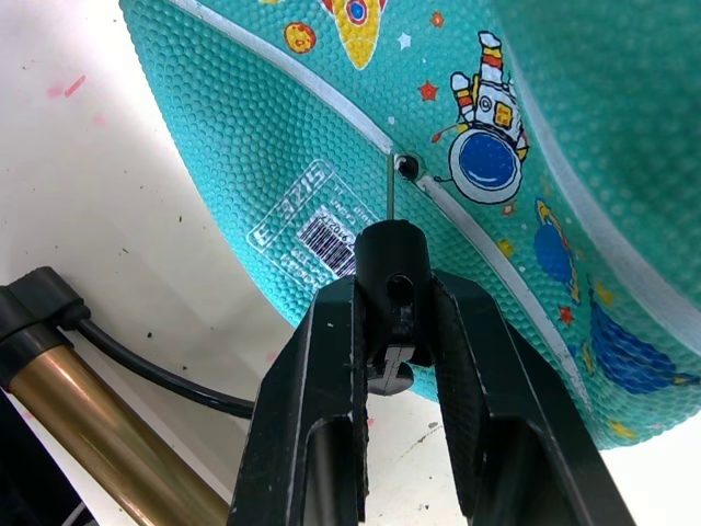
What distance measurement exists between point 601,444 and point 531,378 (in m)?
0.045

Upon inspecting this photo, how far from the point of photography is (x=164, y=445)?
0.632ft

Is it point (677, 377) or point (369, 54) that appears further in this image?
point (369, 54)

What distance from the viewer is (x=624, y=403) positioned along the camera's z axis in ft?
0.261

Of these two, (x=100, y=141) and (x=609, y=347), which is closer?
(x=609, y=347)

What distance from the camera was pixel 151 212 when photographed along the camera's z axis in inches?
8.50

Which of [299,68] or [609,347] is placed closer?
[609,347]

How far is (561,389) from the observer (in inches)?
2.60

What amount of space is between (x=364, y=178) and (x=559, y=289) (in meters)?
0.061

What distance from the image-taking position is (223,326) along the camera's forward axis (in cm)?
21.0

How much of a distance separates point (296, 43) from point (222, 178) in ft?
0.140

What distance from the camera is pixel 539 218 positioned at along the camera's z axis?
0.097 meters

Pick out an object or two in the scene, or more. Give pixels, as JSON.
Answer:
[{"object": "needle", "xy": [389, 190]}]

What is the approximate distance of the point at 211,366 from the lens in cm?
21.1

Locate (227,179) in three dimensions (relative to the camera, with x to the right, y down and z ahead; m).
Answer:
(-0.036, -0.024, 0.126)

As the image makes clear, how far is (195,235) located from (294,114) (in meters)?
0.113

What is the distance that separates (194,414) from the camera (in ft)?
0.697

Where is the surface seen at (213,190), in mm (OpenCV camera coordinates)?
(-41, -21, 129)
